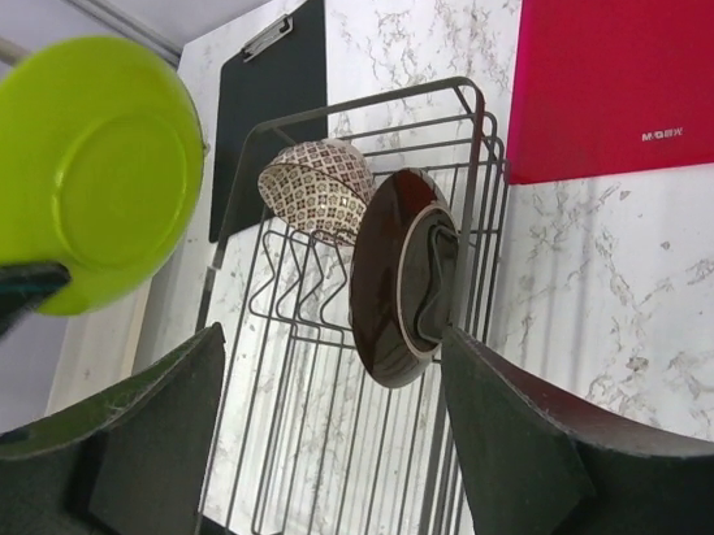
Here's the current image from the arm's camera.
Input: Estimate how far from the lens the point at x=385, y=8 is. Report lengths in centimeters.
Output: 58.7
Input: The point at x=164, y=346 and the point at x=379, y=335: which is further from the camera?
Output: point at x=164, y=346
Input: Give me the range from the camera to the point at x=574, y=494. Report lengths in centimeters.
Output: 6.7
